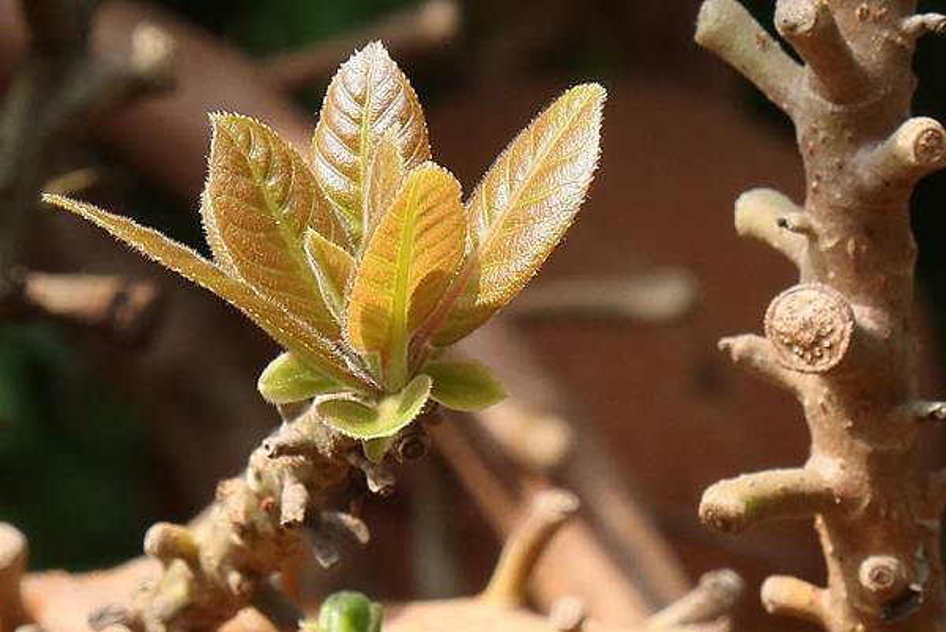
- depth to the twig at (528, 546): 399 mm
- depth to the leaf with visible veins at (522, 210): 323 mm
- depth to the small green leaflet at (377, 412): 315 mm
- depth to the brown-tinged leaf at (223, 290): 314 mm
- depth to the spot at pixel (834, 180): 336 mm
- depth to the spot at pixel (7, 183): 484 mm
